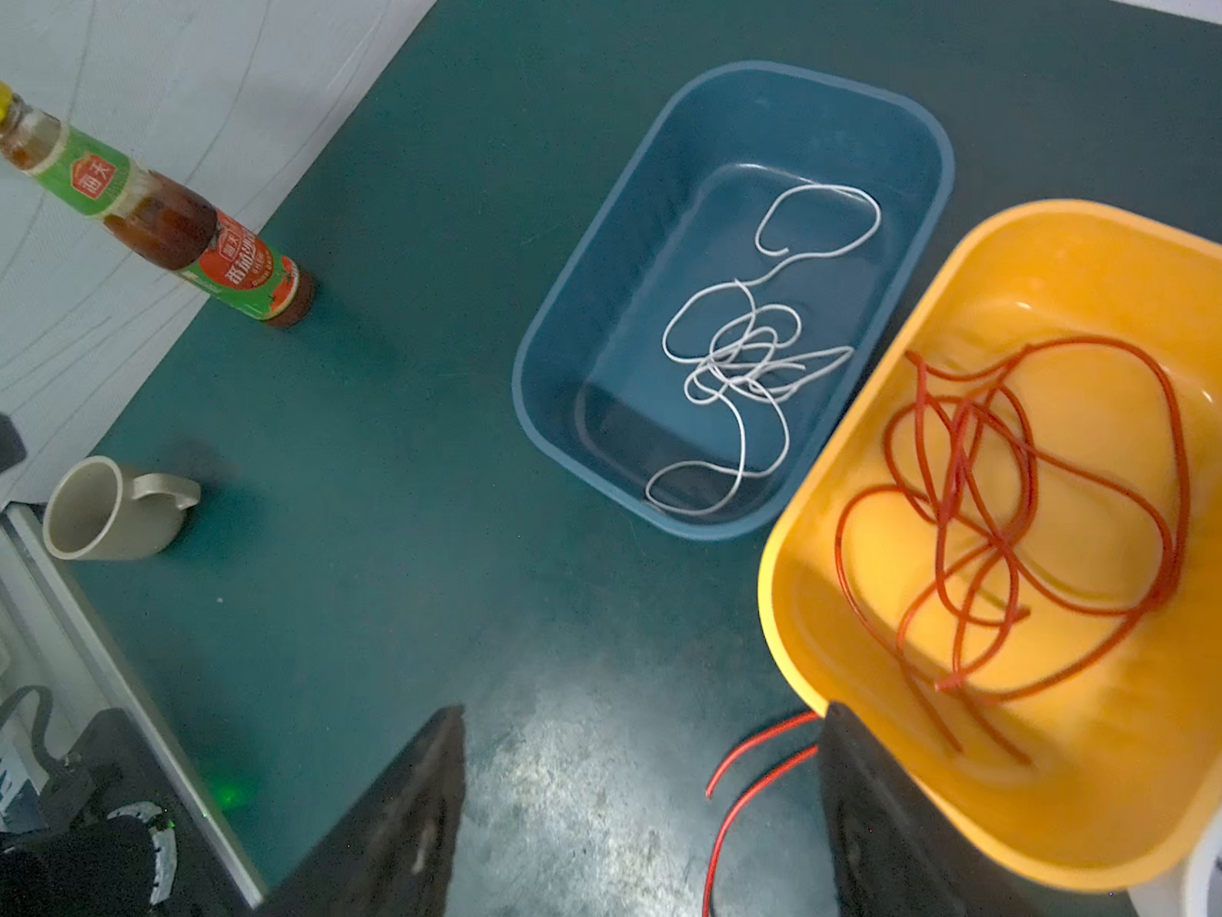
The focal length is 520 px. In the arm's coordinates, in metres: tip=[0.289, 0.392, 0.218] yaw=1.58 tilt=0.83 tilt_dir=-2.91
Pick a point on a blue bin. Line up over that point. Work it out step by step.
Blue bin: pixel (761, 130)
Going straight down, the gripper lands at: (720, 676)
Gap right in the picture ≈ 0.048 m
Gap up in the picture ≈ 0.322 m
Picture right, in the arm's axes = (cos(yaw), sin(yaw)) = (cos(1.58), sin(1.58)) = (-0.009, 1.000)
Picture up, in the arm's axes = (-sin(yaw), cos(yaw)) = (-1.000, -0.009)
Move = gap right * picture right + gap up * picture up = 0.048 * (-0.009, 1.000) + 0.322 * (-1.000, -0.009) = (-0.322, 0.045) m
Goal = tip + move = (0.289, 0.392) + (-0.322, 0.045) = (-0.033, 0.437) m
Distance to move = sqrt((-0.322)^2 + 0.045^2) = 0.325 m
Lined up before moving (within 0.02 m)? 0.325 >= 0.02, so no
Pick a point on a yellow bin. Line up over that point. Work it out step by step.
Yellow bin: pixel (1140, 738)
Going straight down, the gripper lands at: (720, 676)
Gap right in the picture ≈ 0.172 m
Gap up in the picture ≈ -0.019 m
Picture right, in the arm's axes = (cos(yaw), sin(yaw)) = (cos(1.58), sin(1.58)) = (-0.009, 1.000)
Picture up, in the arm's axes = (-sin(yaw), cos(yaw)) = (-1.000, -0.009)
Move = gap right * picture right + gap up * picture up = 0.172 * (-0.009, 1.000) + (-0.019) * (-1.000, -0.009) = (0.017, 0.172) m
Goal = tip + move = (0.289, 0.392) + (0.017, 0.172) = (0.306, 0.564) m
Distance to move = sqrt(0.017^2 + 0.172^2) = 0.173 m
Lined up before moving (within 0.02 m)? 0.173 >= 0.02, so no
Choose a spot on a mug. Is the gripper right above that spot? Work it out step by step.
Mug: pixel (115, 511)
Going straight down, the gripper lands at: (720, 676)
Gap right in the picture ≈ -0.390 m
Gap up in the picture ≈ 0.092 m
Picture right, in the arm's axes = (cos(yaw), sin(yaw)) = (cos(1.58), sin(1.58)) = (-0.009, 1.000)
Picture up, in the arm's axes = (-sin(yaw), cos(yaw)) = (-1.000, -0.009)
Move = gap right * picture right + gap up * picture up = -0.390 * (-0.009, 1.000) + 0.092 * (-1.000, -0.009) = (-0.088, -0.391) m
Goal = tip + move = (0.289, 0.392) + (-0.088, -0.391) = (0.201, 0.001) m
Distance to move = sqrt((-0.088)^2 + (-0.391)^2) = 0.401 m
Lined up (within 0.02 m)? 0.401 >= 0.02, so no
